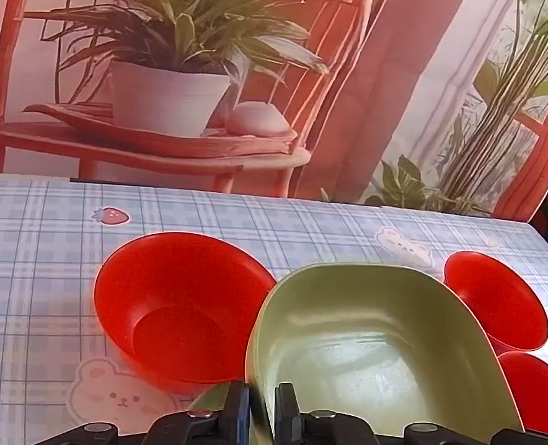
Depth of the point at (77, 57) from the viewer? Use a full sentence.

From the lens, the point at (77, 57) is about 17.8in away.

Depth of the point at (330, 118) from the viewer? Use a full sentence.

From the lens, the point at (330, 118) is about 24.3in away.

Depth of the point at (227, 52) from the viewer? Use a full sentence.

From the lens, the point at (227, 52) is about 19.7in away.

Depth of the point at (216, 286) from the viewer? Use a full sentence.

From the lens, the point at (216, 286) is about 12.2in away.

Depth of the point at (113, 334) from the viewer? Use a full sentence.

From the lens, the point at (113, 334) is about 9.3in away.

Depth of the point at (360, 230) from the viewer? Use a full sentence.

From the lens, the point at (360, 230) is about 18.5in away.

